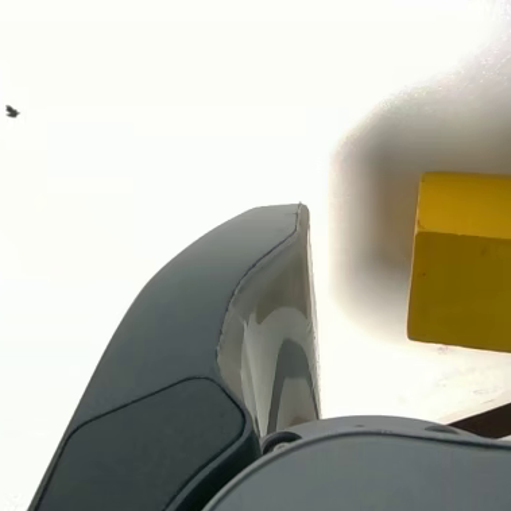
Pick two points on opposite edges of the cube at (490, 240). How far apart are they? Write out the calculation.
Actual size: about 5.5 cm
Opposite edges: (479, 348), (498, 175)
Apparent size = sqrt((498 - 479)^2 + (348 - 175)^2) = 174 px
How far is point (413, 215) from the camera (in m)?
0.187
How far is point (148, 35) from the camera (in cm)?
17.3
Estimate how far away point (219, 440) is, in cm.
6.7
